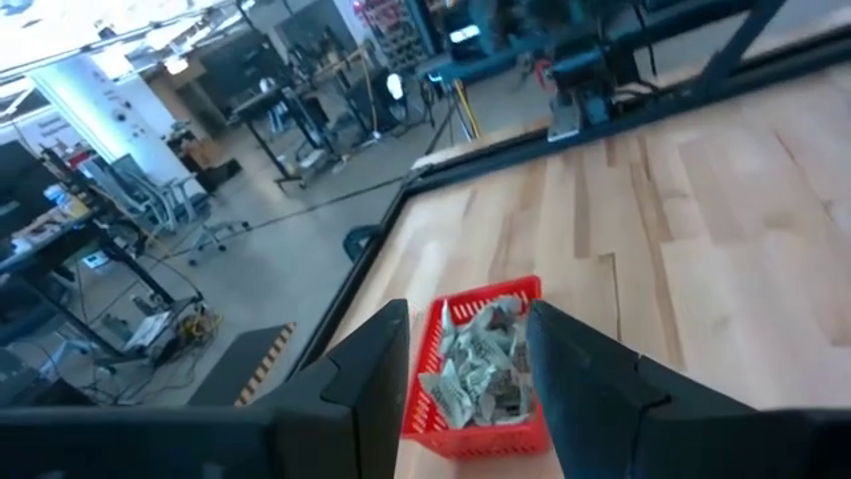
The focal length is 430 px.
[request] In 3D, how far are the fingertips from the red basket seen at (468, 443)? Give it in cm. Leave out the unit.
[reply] 24.0
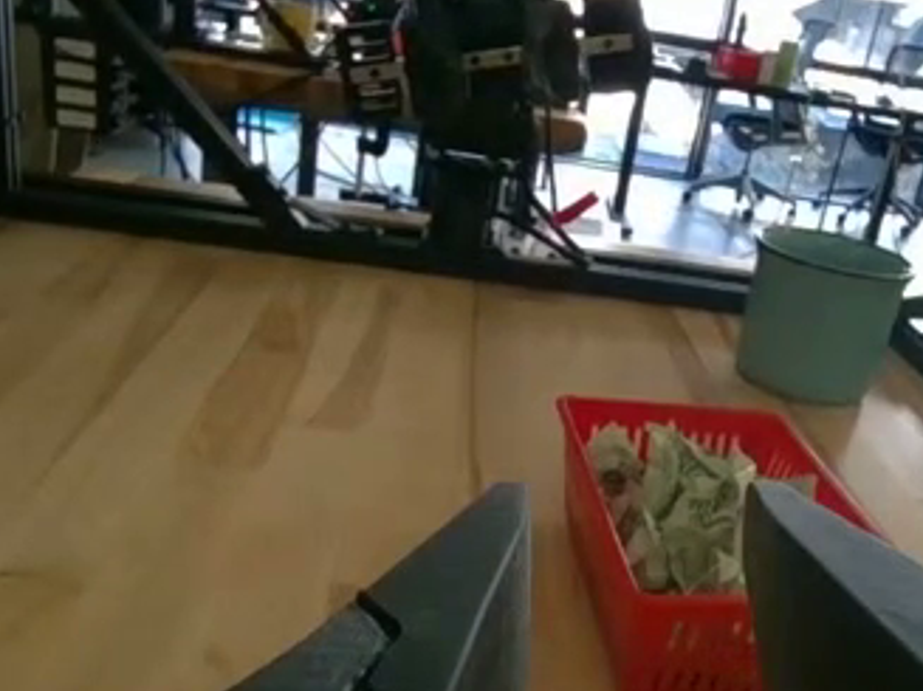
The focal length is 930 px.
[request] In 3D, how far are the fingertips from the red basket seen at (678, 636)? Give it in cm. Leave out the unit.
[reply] 21.2
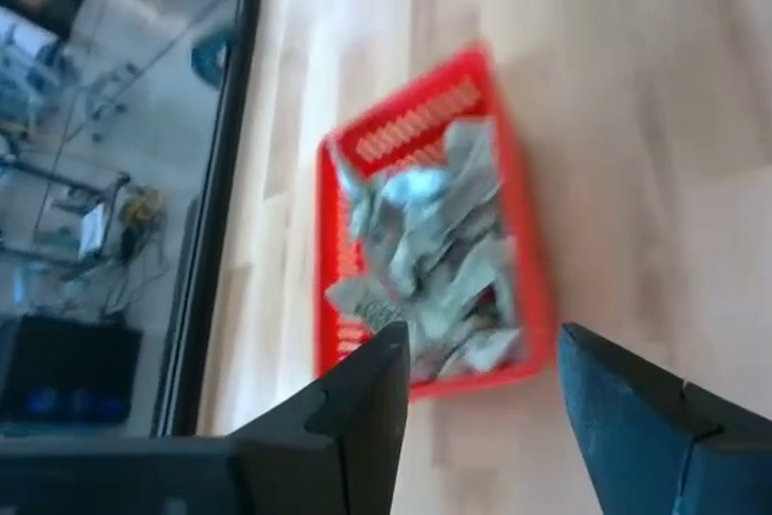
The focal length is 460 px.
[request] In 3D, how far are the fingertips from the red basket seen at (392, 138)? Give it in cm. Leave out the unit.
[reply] 17.5
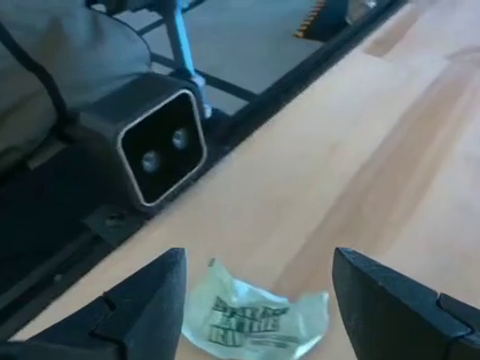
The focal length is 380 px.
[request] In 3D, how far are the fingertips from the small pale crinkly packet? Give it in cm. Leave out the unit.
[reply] 3.9
